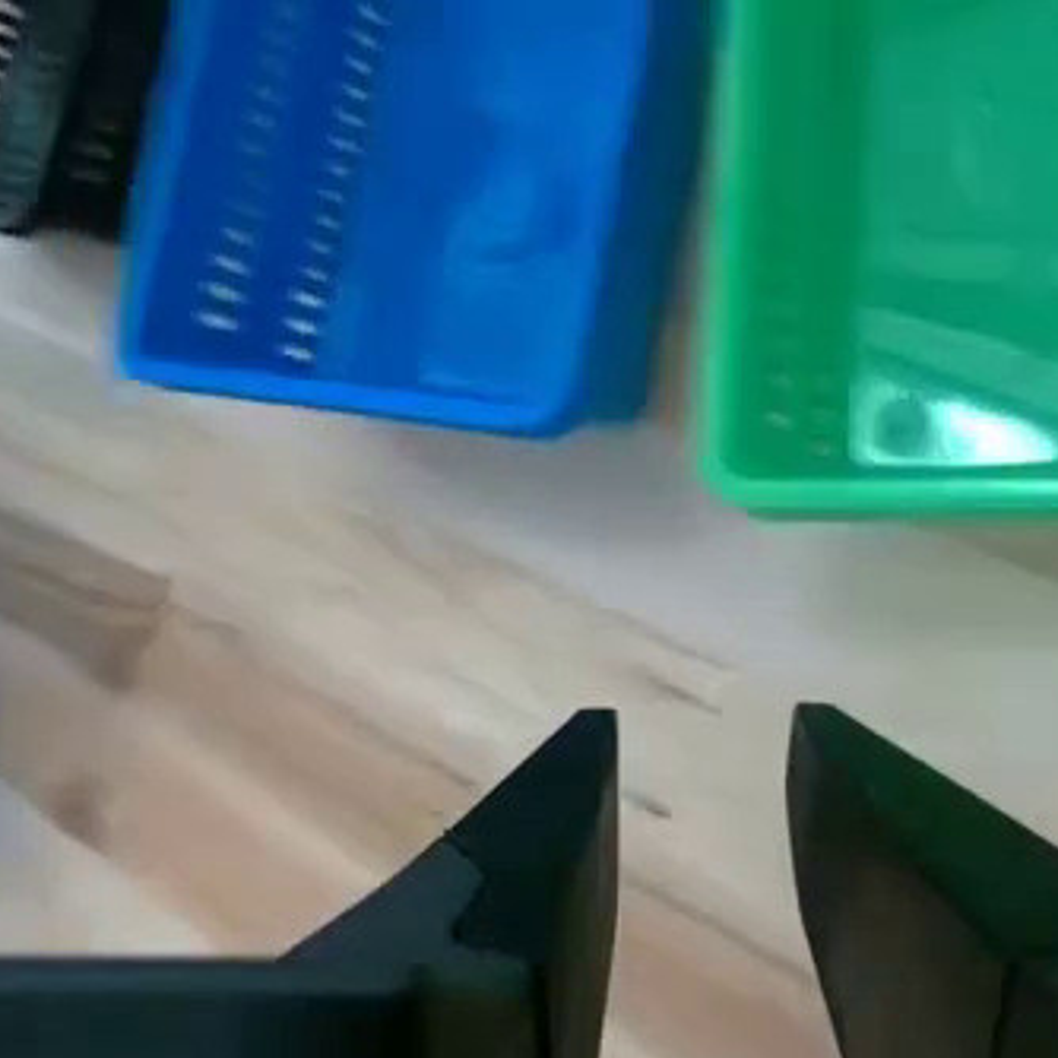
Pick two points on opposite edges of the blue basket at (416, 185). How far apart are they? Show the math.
Real size ≈ 12.2 cm
Edges: (147, 165), (682, 225)
Size in the image = √((682 - 147)² + (225 - 165)²) = 538 px
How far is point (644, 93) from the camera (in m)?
0.205
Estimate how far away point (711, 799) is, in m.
0.231
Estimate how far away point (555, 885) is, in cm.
6.6
